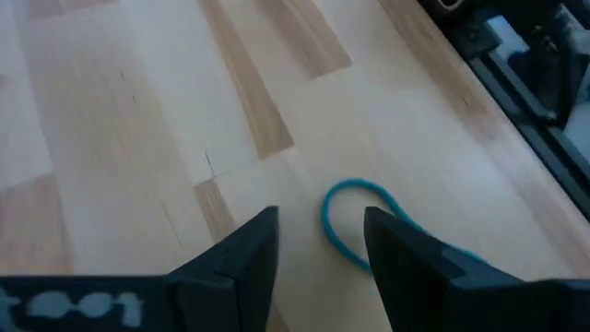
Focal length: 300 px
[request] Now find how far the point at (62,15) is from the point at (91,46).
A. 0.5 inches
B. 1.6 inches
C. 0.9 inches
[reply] C
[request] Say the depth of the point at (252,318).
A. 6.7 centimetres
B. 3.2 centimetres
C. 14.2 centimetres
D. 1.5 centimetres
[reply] A
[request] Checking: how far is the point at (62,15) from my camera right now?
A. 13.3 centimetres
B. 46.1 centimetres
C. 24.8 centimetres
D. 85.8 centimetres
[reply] A
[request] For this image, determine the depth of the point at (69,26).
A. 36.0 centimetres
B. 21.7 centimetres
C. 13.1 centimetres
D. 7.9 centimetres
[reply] C
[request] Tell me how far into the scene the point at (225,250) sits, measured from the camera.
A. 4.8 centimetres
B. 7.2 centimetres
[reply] B
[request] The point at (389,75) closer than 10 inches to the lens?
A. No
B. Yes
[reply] B
